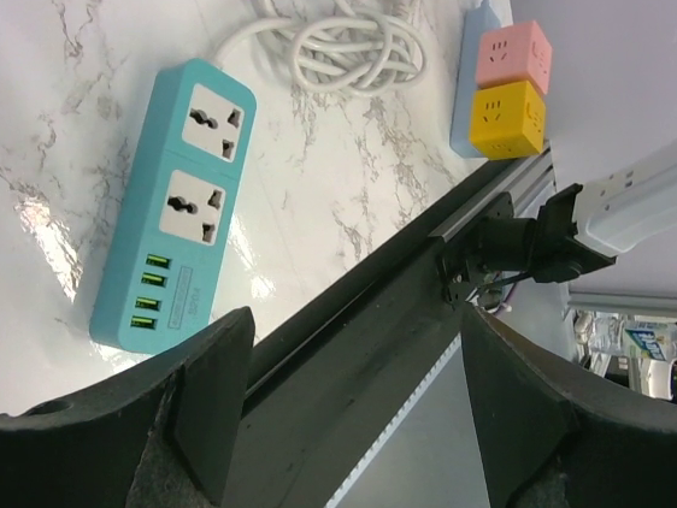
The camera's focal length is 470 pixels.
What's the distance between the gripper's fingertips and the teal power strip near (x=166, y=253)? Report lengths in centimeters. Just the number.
13.5

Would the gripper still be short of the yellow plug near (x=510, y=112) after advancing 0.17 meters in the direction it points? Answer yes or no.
yes

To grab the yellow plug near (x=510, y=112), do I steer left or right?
right

